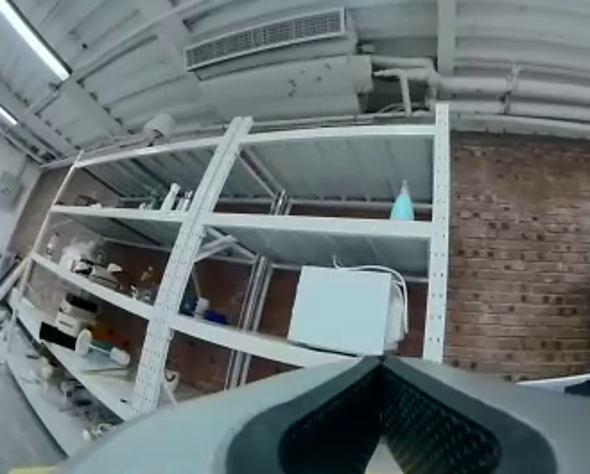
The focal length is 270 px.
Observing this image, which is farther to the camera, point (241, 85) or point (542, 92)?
point (241, 85)

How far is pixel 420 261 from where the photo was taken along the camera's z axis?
1.018 m

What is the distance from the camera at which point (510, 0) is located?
0.868m

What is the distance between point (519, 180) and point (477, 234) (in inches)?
18.67

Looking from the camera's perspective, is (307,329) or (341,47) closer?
(307,329)

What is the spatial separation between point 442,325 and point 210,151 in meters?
1.330

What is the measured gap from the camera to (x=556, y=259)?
985mm

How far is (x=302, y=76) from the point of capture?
161.1cm

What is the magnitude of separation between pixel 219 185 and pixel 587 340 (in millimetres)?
1920

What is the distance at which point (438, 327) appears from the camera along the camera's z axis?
61.5cm

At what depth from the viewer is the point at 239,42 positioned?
1556 mm

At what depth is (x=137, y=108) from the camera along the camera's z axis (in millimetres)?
2942

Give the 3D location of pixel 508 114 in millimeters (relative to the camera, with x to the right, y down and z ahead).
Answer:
(1239, -755, 1186)

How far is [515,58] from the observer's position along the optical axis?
3.769 feet

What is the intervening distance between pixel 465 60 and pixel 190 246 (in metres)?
1.946

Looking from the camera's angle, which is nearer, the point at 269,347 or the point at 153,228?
the point at 269,347

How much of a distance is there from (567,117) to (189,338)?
2.760 meters

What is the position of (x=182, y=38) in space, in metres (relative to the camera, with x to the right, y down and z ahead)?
(-0.951, -1.472, 1.810)

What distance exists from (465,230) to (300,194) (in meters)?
0.999

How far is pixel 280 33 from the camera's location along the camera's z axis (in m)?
1.421

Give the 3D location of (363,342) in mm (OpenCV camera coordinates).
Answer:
(178, 296, 713)
